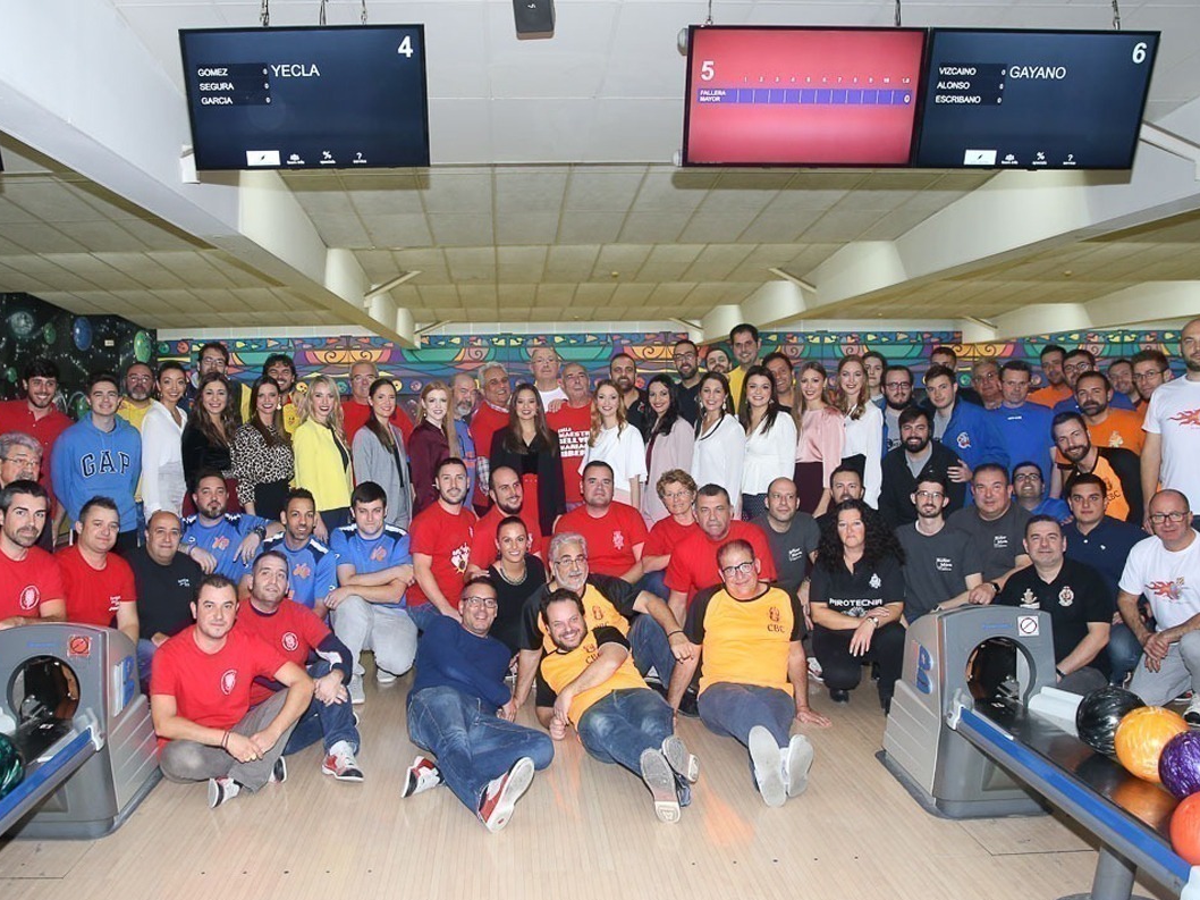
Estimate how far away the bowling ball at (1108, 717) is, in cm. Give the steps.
Opposite edges: (1122, 687), (1087, 745)
Actual size ≈ 15.4 cm
Size in the image = sqrt((1122 - 1087)^2 + (745 - 687)^2) = 68 px
Focal length ≈ 950 px
Distance = focal length * actual size / size in the image = 950 * 15.4 / 68 = 215.1 cm
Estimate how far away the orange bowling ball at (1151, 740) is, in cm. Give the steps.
Opposite edges: (1165, 708), (1130, 774)
Actual size ≈ 15.8 cm
Size in the image = sqrt((1165 - 1130)^2 + (774 - 708)^2) = 75 px
Distance = focal length * actual size / size in the image = 950 * 15.8 / 75 = 200.1 cm
